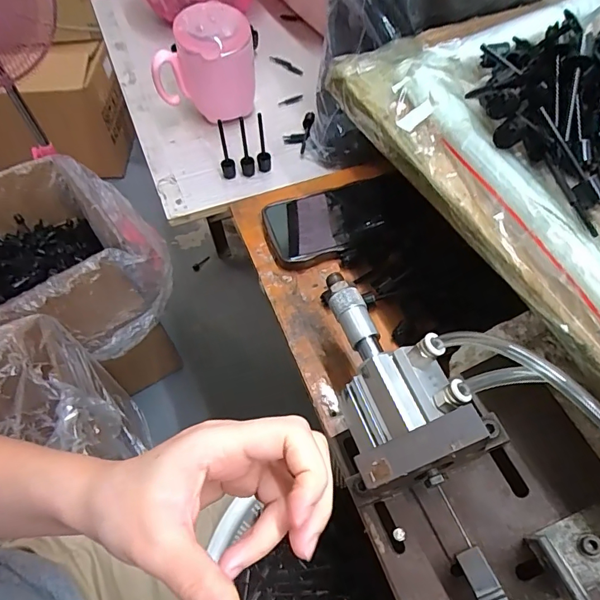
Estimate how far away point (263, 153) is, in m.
0.461
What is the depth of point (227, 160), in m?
0.457
